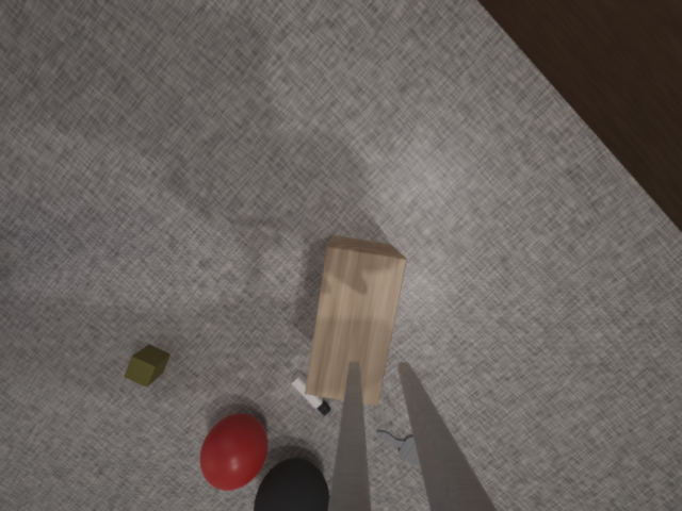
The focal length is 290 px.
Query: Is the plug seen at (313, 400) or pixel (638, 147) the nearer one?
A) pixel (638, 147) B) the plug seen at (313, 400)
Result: B
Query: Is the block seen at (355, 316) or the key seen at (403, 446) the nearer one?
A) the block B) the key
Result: A
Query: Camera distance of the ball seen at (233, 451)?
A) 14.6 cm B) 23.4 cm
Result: B
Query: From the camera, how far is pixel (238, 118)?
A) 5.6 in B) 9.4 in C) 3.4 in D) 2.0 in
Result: B
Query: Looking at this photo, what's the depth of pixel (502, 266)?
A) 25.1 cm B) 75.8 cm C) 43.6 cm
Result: A
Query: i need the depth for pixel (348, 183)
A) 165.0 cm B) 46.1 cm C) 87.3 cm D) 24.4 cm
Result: D
